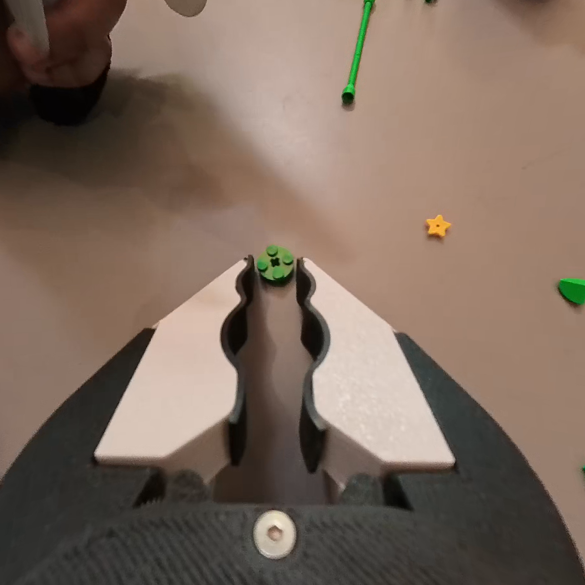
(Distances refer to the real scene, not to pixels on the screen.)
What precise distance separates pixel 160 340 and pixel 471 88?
0.614ft

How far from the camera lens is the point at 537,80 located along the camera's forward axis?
0.576 feet

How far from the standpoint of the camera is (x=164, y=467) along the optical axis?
6.2cm

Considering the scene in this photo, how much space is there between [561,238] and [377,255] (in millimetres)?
77

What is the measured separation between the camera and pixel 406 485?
61 mm

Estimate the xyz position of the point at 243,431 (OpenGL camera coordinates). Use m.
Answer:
(-0.011, -0.030, -0.076)

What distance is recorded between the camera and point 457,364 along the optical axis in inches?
5.61

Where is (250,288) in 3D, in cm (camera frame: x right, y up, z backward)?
(-1.7, 0.1, -13.3)

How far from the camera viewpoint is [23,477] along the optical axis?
0.058 m

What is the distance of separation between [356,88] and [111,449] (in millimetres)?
189

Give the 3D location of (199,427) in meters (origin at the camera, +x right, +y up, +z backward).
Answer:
(-0.018, -0.027, -0.068)

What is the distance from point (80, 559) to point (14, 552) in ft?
0.041

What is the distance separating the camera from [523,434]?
0.441 feet

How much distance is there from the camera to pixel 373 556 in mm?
48

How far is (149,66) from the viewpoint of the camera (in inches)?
7.55

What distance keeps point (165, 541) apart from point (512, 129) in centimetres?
20.4

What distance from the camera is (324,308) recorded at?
0.339 ft
